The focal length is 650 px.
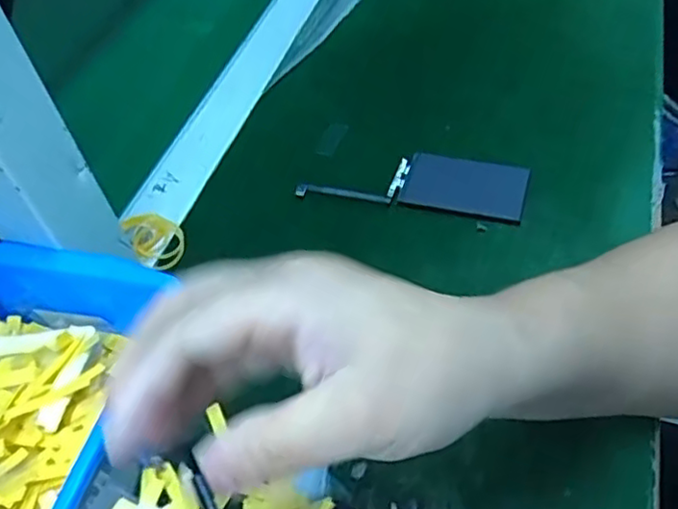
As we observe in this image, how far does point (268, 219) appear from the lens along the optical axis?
43.1cm

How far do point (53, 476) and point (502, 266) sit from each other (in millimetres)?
259

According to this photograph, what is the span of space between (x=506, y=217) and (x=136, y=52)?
1854mm

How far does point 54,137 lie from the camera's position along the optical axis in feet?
1.049

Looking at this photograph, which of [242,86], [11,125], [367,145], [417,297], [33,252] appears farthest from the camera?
[242,86]

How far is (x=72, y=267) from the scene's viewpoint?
1.075 feet

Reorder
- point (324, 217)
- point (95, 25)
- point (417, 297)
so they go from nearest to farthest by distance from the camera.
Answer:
point (417, 297)
point (324, 217)
point (95, 25)

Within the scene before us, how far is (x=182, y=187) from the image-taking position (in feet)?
1.503

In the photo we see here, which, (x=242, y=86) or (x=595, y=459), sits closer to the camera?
(x=595, y=459)

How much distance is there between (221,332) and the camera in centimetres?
19.3

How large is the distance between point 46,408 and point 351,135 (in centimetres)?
26.8

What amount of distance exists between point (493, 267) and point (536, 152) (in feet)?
0.337

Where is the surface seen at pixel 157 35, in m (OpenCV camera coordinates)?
(-0.529, -0.647, 1.972)

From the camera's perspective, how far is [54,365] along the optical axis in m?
0.334

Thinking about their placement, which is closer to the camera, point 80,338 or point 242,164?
point 80,338

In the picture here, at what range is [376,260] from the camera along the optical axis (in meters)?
0.405

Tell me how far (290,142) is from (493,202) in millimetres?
157

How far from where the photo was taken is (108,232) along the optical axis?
0.371m

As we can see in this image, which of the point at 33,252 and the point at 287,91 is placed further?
the point at 287,91

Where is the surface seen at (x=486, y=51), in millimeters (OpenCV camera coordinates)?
(122, -167, 526)

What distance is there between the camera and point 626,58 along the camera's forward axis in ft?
1.601

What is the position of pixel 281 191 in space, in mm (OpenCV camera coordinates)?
(-38, -42, 445)
